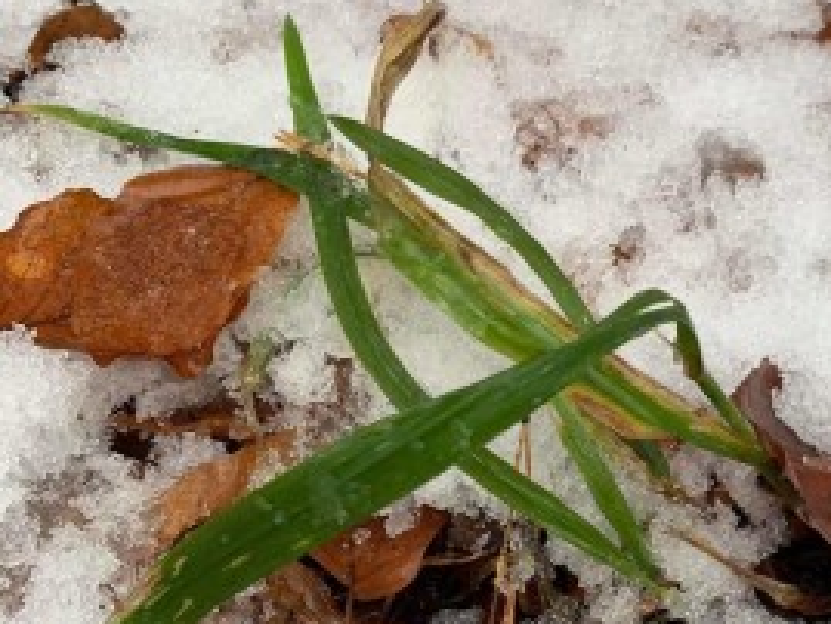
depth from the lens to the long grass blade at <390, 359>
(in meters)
~0.395m.
